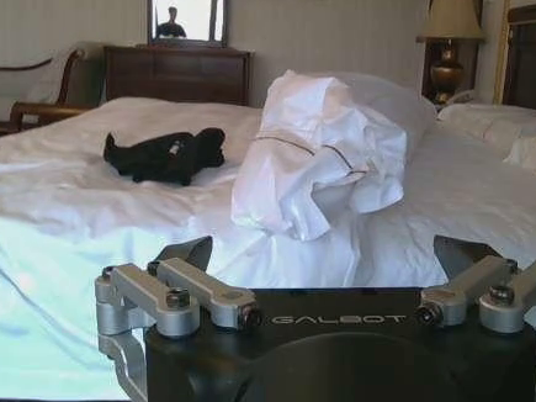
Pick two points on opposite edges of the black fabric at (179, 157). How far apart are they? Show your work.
Real span ≈ 26.4 cm
Endpoints: (110, 162), (222, 154)
Span in the image = √((222 − 110)² + (162 − 154)²) = 112 px
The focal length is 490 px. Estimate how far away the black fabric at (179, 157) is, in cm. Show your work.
Depth = focal length × real span ÷ span in the image = 490 × 26.4 ÷ 112 = 115.5 cm
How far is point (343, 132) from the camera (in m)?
0.837
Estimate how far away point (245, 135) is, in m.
1.607
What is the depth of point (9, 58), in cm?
430.3
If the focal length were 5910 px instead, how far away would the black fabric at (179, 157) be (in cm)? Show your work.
Depth = focal length × real span ÷ span in the image = 5910 × 26.4 ÷ 112 = 1393.1 cm
